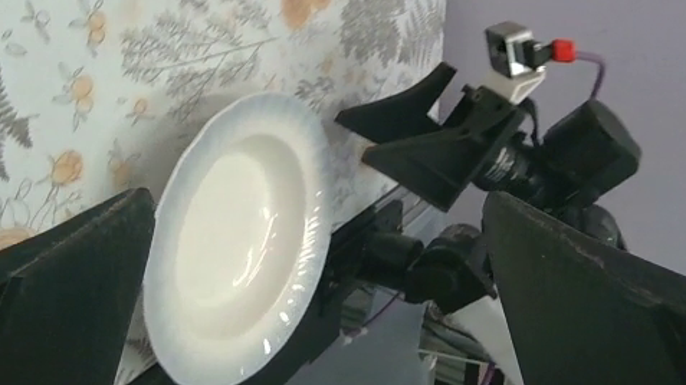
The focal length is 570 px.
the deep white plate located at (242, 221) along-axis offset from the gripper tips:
15.0 centimeters
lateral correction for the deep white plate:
Left: 6.3 centimeters
